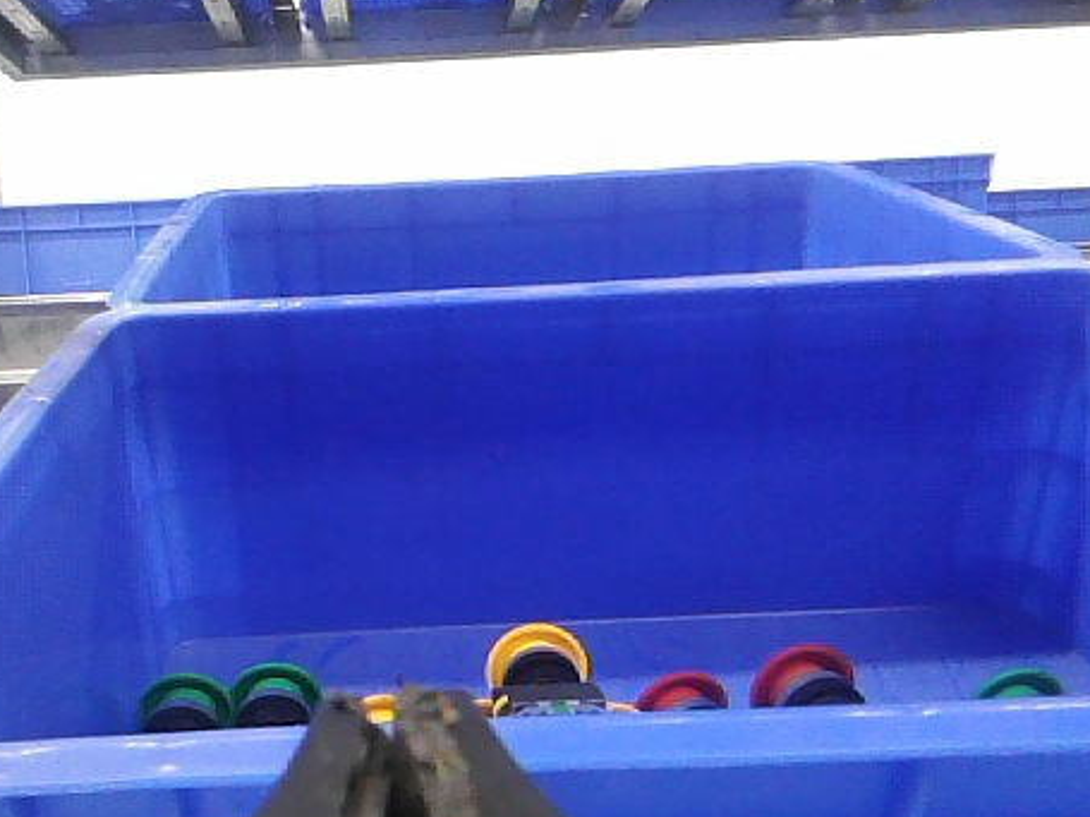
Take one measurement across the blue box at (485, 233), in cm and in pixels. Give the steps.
True span ≈ 42.5 cm
Endpoints: (147, 250), (960, 210)
Span in pixels = √((960 − 147)² + (250 − 210)²) = 814 px
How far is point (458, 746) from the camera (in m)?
0.099
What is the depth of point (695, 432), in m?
0.509
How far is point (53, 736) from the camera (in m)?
0.362
